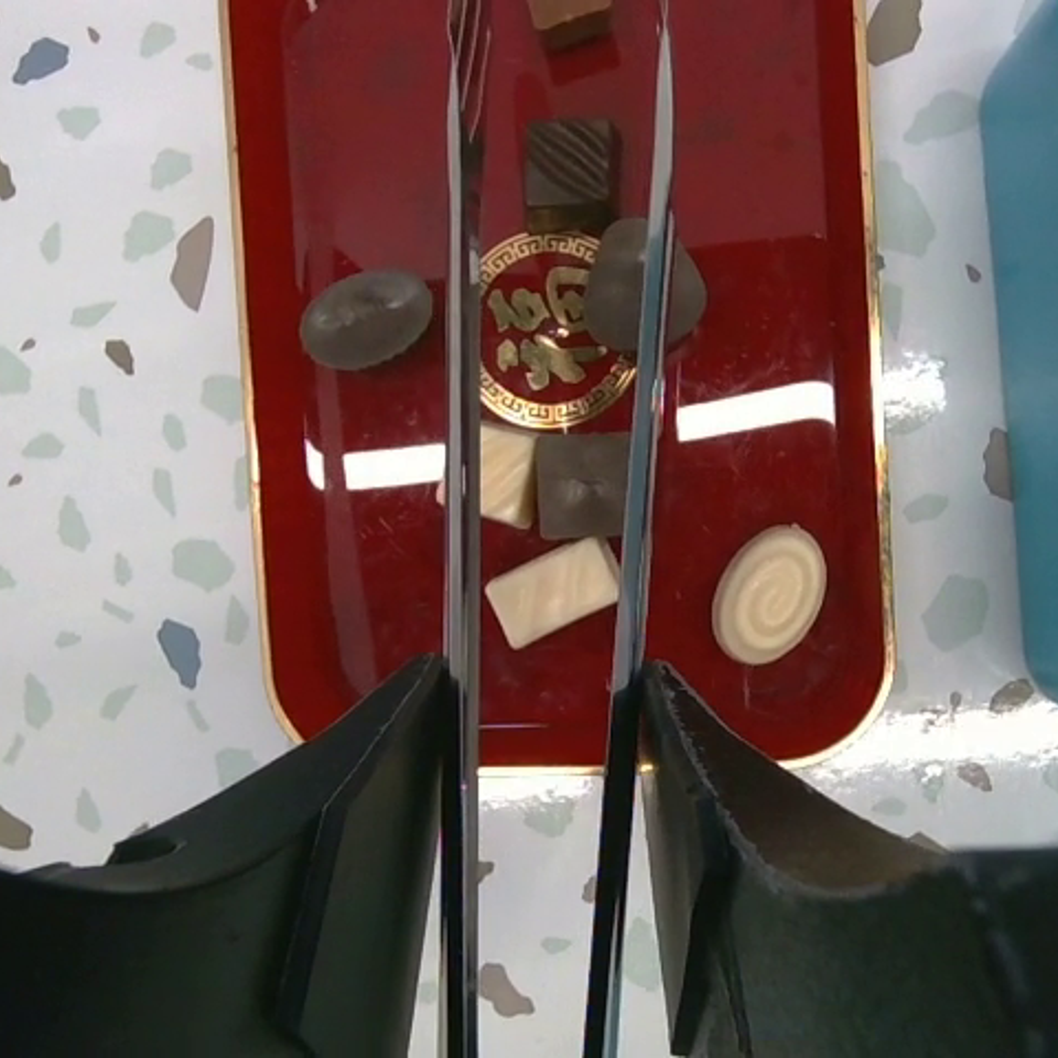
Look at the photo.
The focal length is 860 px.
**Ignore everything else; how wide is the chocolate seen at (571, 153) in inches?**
1 inch

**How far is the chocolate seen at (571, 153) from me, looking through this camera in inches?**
9 inches

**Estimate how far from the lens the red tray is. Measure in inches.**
10 inches

